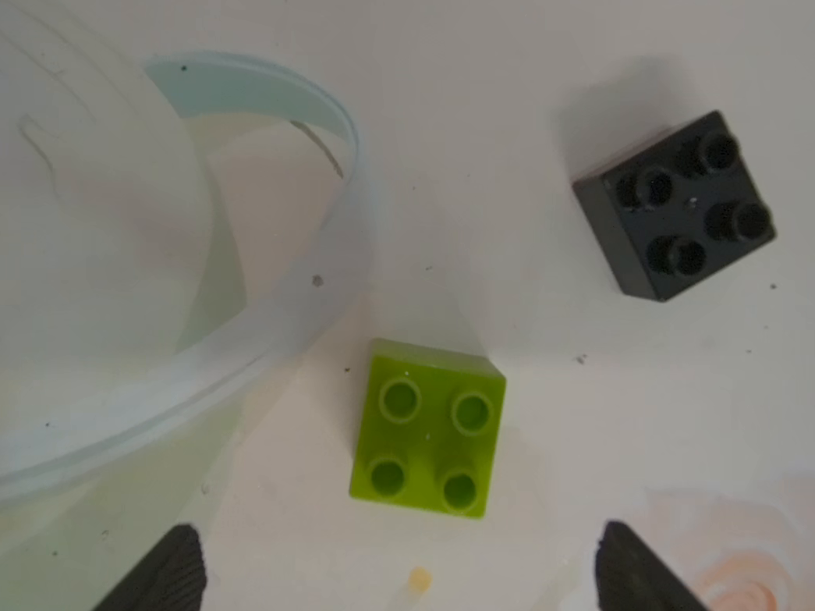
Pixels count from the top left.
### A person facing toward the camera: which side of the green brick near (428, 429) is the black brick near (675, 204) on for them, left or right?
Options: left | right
left

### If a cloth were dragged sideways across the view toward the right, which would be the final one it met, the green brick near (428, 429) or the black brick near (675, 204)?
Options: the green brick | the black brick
the black brick

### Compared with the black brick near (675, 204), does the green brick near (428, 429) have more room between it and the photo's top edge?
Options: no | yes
yes

